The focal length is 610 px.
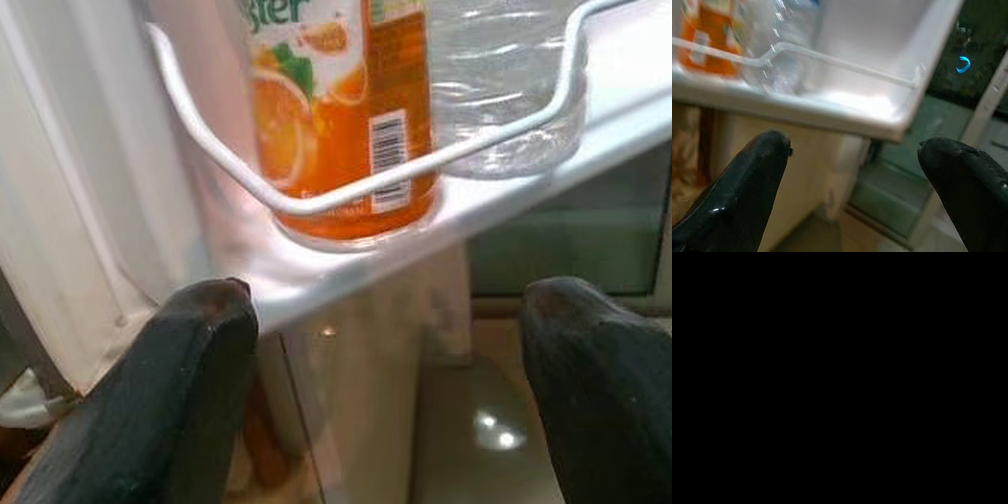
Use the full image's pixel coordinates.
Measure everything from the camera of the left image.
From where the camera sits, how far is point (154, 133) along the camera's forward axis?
0.618 feet

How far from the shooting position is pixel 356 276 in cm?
20.3

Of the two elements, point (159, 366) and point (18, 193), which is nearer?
point (159, 366)

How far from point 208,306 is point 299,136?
0.354 ft

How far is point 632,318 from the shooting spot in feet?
0.26

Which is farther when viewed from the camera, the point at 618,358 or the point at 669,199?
the point at 669,199

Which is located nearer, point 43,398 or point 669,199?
point 43,398

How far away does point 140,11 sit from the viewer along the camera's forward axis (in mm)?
168

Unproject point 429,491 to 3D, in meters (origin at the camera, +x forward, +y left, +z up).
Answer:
(0.890, -0.136, -0.348)

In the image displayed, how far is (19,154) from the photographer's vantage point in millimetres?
189

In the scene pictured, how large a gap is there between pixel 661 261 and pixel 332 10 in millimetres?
1066

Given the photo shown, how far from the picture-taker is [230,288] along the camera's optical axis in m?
0.09

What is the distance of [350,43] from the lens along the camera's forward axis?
16.3cm

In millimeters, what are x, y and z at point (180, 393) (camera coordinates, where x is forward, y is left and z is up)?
(65, 17, -15)

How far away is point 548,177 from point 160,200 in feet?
0.45

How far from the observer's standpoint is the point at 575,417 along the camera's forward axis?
79 millimetres

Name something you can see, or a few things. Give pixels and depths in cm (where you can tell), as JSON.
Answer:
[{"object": "orange juice bottle", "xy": [336, 60], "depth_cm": 16.6}, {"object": "clear water bottle", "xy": [499, 13]}]
